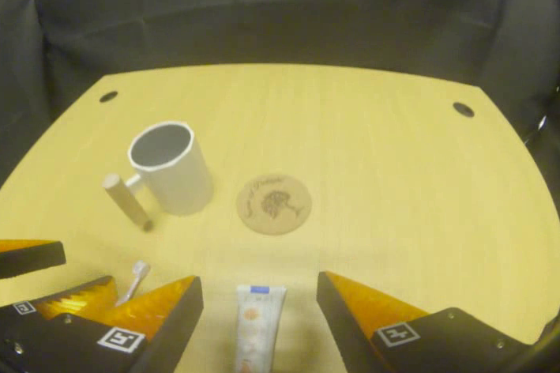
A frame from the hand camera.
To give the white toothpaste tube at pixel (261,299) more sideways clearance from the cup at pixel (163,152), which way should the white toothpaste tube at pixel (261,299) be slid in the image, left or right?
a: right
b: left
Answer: a: right
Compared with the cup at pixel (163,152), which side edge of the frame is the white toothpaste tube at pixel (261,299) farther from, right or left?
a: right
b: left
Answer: b: left
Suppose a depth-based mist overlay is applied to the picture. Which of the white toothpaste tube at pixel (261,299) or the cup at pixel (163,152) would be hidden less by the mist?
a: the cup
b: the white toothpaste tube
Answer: b: the white toothpaste tube
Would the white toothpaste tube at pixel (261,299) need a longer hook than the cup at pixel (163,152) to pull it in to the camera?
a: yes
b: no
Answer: b: no
